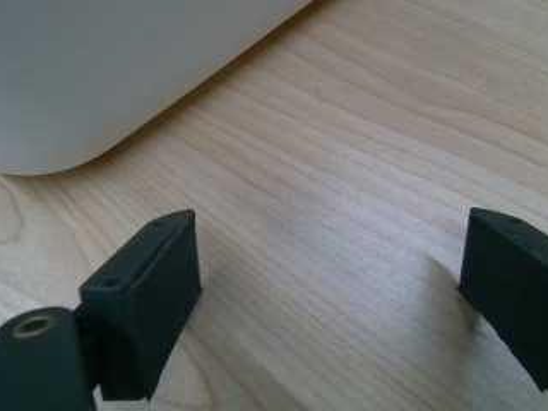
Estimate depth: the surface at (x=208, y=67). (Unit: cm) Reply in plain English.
Maybe 13.2 cm.

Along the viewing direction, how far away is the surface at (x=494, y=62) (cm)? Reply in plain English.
14.7 cm.

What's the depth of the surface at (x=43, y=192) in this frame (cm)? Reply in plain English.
12.3 cm.

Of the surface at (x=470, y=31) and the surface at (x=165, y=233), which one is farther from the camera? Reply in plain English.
The surface at (x=470, y=31) is further.

